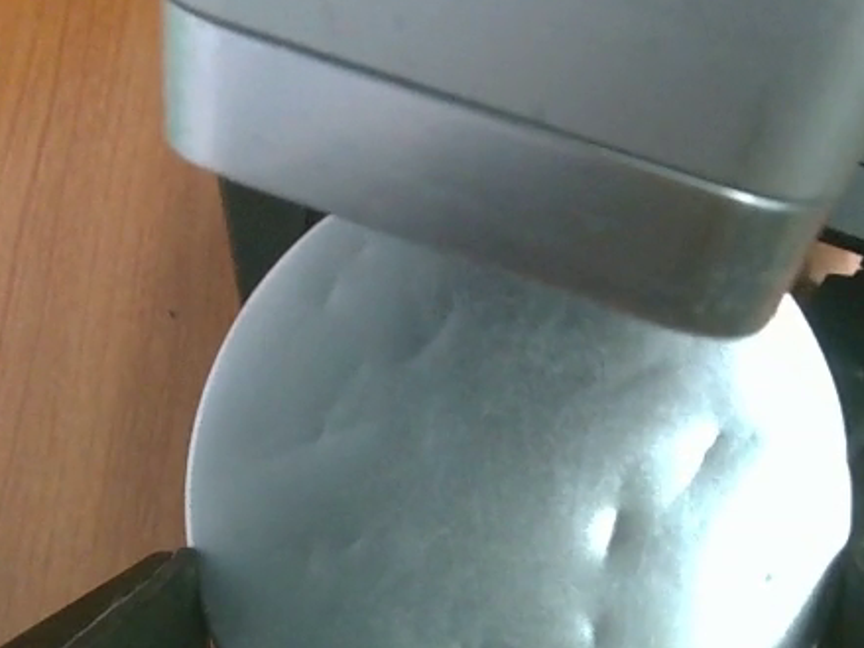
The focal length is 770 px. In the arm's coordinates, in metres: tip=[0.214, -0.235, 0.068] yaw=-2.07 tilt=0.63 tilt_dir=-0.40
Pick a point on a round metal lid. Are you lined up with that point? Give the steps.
Round metal lid: at (518, 499)
Spot straight below the gripper: (515, 602)
Error right in the picture ≈ 0.001 m
Error up in the picture ≈ 0.013 m
Picture right, in the arm's axes = (cos(yaw), sin(yaw)) = (cos(-2.07), sin(-2.07)) = (-0.479, -0.878)
Picture up, in the arm's axes = (-sin(yaw), cos(yaw)) = (0.878, -0.479)
Move = error right * picture right + error up * picture up = 0.001 * (-0.479, -0.878) + 0.013 * (0.878, -0.479) = (0.011, -0.007) m
New position = tip + move = (0.214, -0.235) + (0.011, -0.007) = (0.225, -0.242) m
Length of the move = sqrt(0.011^2 + (-0.007)^2) = 0.013 m
Lined up (within 0.02 m)? 0.013 < 0.02, so yes
